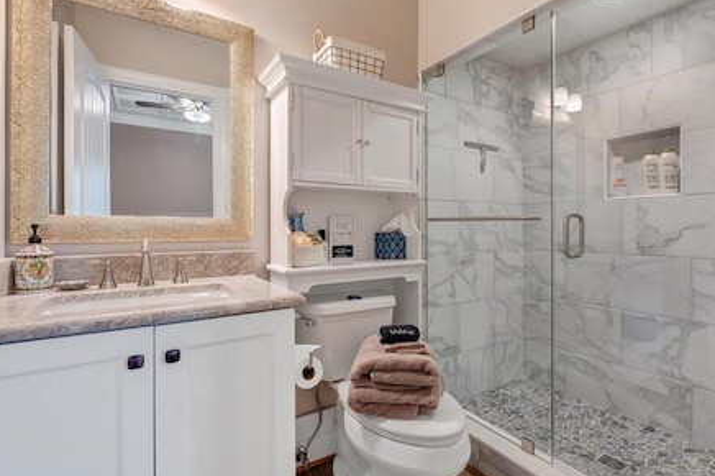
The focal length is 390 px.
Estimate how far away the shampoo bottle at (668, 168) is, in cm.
205.7
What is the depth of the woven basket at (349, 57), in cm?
175.9
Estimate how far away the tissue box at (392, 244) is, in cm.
196.9
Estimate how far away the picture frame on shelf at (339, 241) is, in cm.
189.0
